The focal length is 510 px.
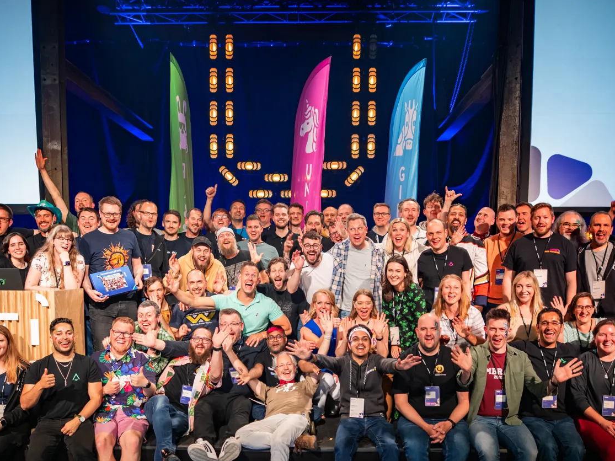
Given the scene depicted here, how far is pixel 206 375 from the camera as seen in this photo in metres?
3.64

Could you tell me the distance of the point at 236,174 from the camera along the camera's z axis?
9801 millimetres

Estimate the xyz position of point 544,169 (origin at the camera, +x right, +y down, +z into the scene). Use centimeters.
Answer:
(244, -63, 545)

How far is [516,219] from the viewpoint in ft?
15.5

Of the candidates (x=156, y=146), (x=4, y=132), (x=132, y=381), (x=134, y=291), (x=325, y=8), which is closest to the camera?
(x=132, y=381)

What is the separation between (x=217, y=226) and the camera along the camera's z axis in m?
5.48

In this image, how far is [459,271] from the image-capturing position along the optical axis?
4.26 m

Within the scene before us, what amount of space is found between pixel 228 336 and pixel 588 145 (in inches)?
165

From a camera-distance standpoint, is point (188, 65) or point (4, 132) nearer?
point (4, 132)

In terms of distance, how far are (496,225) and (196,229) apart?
2867mm

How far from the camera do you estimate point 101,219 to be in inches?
180

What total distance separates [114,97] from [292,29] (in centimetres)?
309

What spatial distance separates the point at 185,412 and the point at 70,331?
0.99 meters

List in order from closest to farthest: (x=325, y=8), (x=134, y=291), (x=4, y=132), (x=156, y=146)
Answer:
(x=134, y=291) < (x=4, y=132) < (x=325, y=8) < (x=156, y=146)

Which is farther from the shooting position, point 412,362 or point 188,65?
point 188,65

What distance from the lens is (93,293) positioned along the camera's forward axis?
3.98m

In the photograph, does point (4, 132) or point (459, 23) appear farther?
point (459, 23)

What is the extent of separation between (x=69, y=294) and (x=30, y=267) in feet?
1.53

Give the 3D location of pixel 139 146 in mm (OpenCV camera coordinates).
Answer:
(-2787, -1381, 8403)

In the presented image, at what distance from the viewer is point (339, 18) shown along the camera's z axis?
8115 mm

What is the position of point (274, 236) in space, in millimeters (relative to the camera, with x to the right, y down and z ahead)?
(-360, 73, 5531)

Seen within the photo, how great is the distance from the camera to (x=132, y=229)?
484 cm

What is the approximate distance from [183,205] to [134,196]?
1.79 meters
